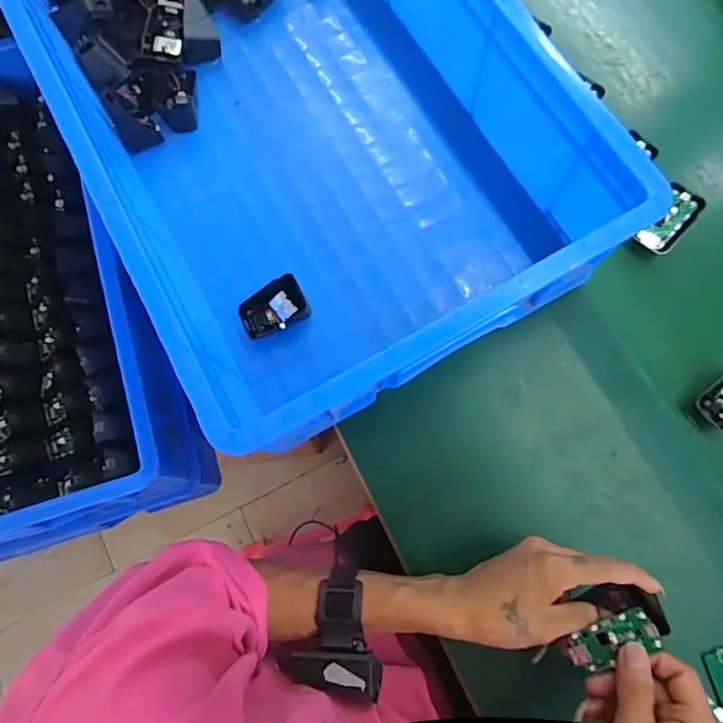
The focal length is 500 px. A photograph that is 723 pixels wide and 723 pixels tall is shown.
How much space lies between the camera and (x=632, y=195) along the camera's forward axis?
1.297ft

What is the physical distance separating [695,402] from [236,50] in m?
0.65

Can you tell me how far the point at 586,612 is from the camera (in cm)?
38.1

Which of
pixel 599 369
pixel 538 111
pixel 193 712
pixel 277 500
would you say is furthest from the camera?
pixel 277 500

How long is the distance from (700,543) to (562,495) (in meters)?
0.13

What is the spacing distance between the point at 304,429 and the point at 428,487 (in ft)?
0.44

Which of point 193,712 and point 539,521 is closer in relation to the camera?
point 193,712

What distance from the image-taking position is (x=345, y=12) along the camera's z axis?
1.985 ft

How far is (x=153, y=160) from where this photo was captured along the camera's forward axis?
0.56m

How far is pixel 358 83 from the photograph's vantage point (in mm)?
573

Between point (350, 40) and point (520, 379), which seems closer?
point (520, 379)

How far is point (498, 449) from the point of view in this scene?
49.6cm

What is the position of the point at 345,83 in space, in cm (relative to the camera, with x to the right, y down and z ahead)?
(-1.8, -32.0, 57.4)

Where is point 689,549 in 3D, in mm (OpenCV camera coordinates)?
(305, 175, 464)

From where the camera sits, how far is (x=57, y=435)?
0.61m

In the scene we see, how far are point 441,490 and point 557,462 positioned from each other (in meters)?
0.12

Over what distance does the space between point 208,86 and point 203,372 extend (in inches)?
16.02

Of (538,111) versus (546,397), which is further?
(546,397)

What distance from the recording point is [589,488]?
478 millimetres

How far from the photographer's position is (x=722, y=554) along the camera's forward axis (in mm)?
461

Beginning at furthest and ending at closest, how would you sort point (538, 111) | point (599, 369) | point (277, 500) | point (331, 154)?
1. point (277, 500)
2. point (331, 154)
3. point (599, 369)
4. point (538, 111)

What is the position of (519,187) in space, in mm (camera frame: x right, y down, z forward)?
(169, -186, 533)

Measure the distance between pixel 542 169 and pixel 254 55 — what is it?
0.37 m
